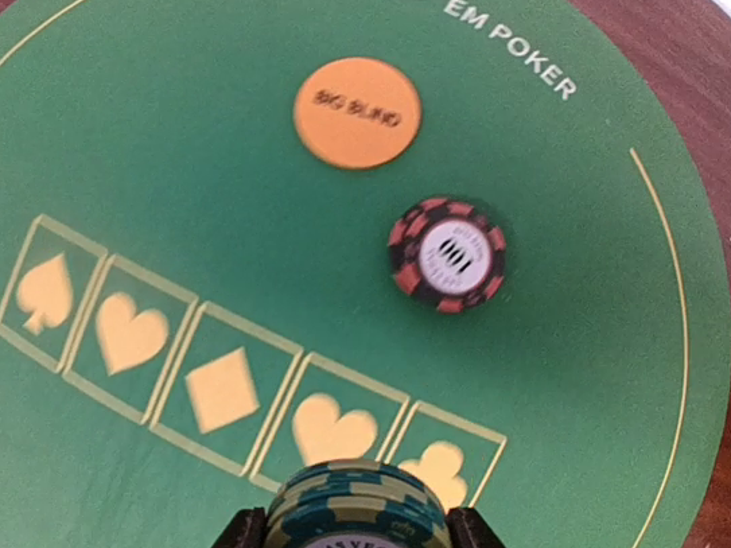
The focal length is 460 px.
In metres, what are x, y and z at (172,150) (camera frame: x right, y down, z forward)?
(-0.078, -0.051, 0.172)

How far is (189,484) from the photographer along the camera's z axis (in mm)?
162

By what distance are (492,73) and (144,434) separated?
0.698ft

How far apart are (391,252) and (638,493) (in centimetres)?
16.7

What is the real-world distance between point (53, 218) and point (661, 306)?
0.910 feet

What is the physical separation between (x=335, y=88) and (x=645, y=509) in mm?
243

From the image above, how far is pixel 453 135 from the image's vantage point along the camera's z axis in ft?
0.59

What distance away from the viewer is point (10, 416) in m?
0.16

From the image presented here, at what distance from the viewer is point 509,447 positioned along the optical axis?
0.567 ft

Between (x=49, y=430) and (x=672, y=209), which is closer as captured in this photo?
(x=49, y=430)

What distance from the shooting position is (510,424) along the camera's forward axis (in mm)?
174

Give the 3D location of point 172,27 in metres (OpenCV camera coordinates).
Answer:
(-0.087, -0.114, 0.176)

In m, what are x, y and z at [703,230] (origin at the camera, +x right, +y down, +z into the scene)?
(0.172, -0.023, 0.189)

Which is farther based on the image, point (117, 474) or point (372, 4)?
point (372, 4)

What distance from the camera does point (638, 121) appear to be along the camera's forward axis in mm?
190

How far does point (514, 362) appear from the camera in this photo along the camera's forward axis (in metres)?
0.17

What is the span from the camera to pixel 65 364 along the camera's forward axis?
0.16m

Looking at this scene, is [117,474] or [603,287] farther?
[603,287]

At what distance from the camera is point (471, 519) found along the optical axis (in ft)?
0.27

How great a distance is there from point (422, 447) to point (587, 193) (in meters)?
0.13

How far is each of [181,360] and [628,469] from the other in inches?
8.03
